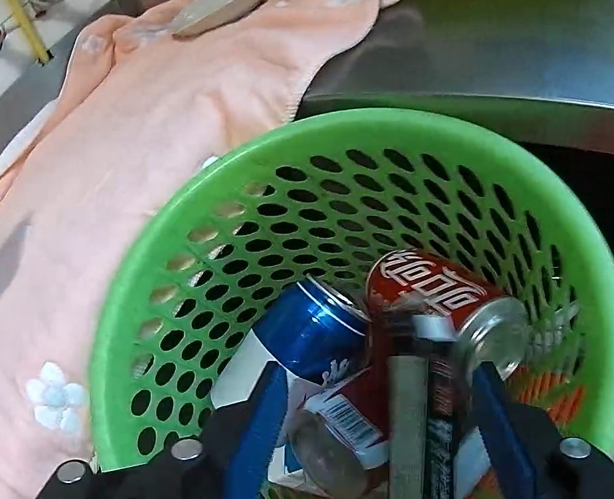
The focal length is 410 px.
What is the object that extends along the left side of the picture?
It is a pink cloth decorated with pale flowers.
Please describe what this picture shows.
The picture shows a robotic gripper reaching into a green perforated basket that holds drink cans and other items, with a pink cloth and a metallic surface nearby.
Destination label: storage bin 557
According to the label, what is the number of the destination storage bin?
Storage bin 557.
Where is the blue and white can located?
The blue and white can is inside the green basket.
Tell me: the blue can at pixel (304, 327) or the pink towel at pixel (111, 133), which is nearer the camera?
the blue can
